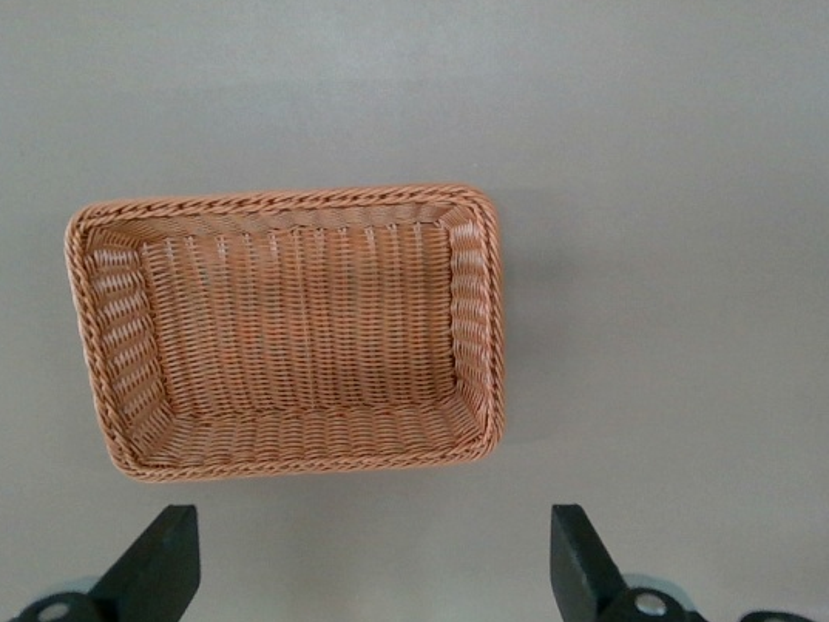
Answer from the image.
With the gripper as reference, the brown basket at pixel <314, 331> sits to the left.
The brown basket at pixel <314, 331> lies ahead of the gripper tips, along the gripper axis, by 39 centimeters.
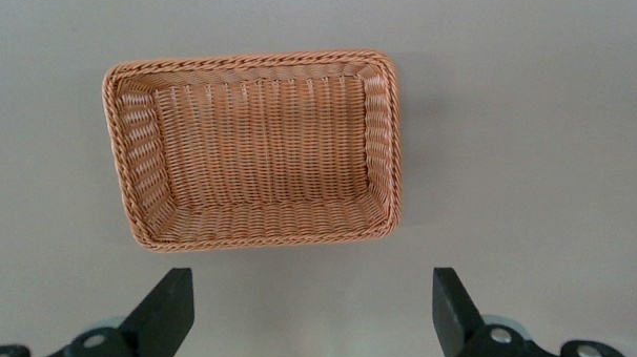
With the gripper as reference, the brown basket at pixel <267, 149> sits to the left.
The brown basket at pixel <267, 149> lies ahead of the gripper tips, along the gripper axis, by 39 centimeters.
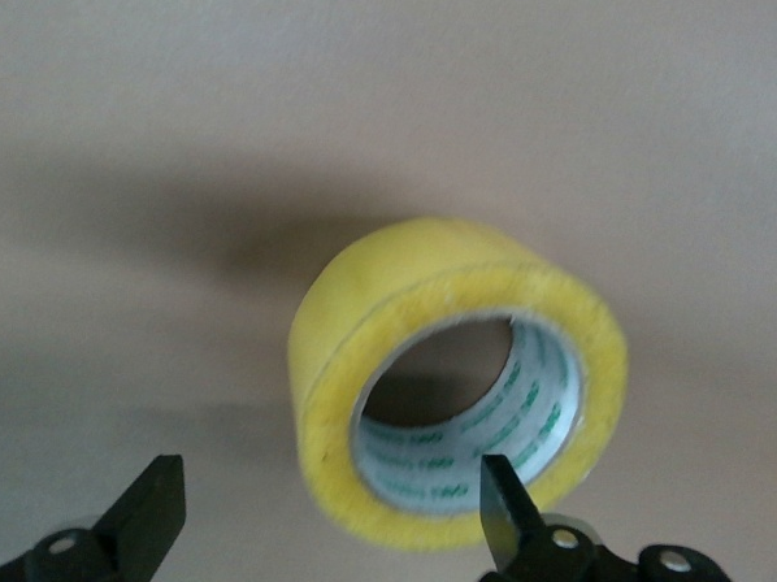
With the gripper as reference, the tape at pixel <400, 485> sits to the right.
The tape at pixel <400, 485> lies ahead of the gripper tips, along the gripper axis, by 1 centimeter.
